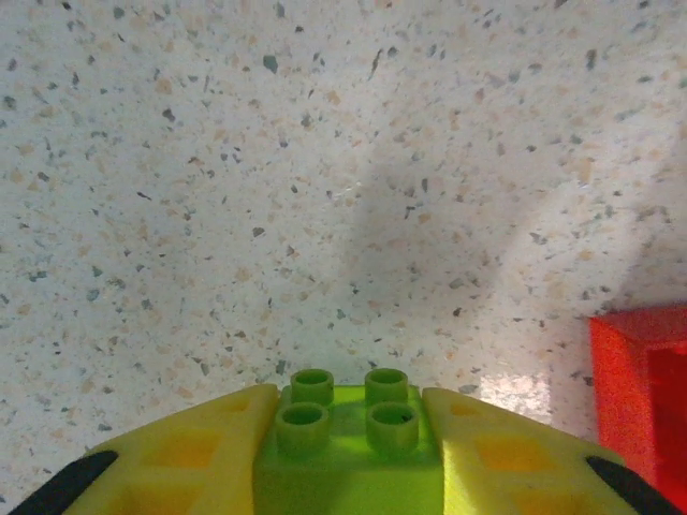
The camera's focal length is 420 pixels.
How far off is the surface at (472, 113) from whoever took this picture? 9.6 centimeters
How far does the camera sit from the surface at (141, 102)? 10.1 centimeters
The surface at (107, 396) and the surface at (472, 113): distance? 11.9 centimeters
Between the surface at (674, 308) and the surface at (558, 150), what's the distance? 4.4 centimeters
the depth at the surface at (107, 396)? 11.2 centimeters
